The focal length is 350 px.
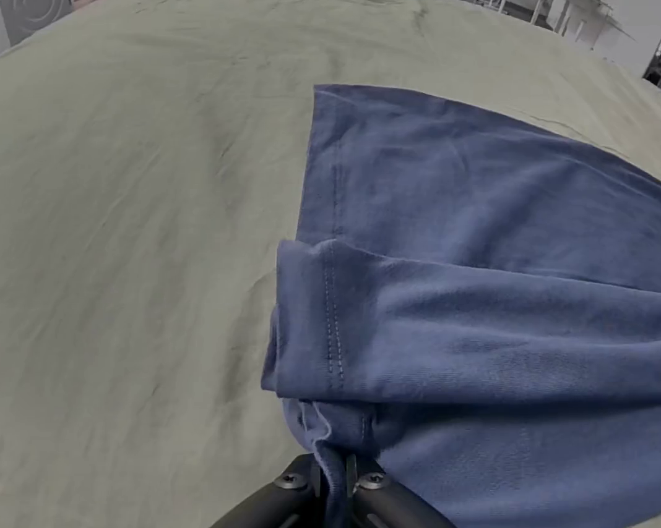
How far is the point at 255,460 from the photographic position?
0.335 feet

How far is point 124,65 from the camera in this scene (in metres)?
0.291

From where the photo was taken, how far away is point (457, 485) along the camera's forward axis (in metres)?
0.103

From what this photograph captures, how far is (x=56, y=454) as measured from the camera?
9.1 centimetres

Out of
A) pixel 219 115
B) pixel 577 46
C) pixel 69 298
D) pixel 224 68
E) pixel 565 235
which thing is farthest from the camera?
pixel 577 46

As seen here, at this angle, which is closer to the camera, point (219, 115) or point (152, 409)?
point (152, 409)

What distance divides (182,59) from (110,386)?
315 millimetres

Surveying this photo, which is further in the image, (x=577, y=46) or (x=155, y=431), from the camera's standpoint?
(x=577, y=46)

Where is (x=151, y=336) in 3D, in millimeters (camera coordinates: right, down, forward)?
(-70, 27, 124)

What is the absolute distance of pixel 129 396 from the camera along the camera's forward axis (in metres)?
0.109

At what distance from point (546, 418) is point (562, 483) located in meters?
0.029

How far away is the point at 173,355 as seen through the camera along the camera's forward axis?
4.76 inches

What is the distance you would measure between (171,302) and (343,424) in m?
0.084

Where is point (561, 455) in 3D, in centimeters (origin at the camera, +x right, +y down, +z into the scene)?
(9.5, 7.5, 10.8)

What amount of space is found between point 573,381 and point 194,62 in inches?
14.57

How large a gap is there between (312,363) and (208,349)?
40 mm

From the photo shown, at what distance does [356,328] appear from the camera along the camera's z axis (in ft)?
0.422

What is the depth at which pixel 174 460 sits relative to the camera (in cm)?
9.8

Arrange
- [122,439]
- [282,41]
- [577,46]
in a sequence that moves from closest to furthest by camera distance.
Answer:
[122,439], [282,41], [577,46]

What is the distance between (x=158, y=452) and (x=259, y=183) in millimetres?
136

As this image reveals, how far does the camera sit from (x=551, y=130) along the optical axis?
0.887 ft

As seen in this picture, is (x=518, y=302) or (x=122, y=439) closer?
(x=122, y=439)

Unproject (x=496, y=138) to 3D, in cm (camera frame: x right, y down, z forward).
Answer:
(11.7, -9.2, 22.7)
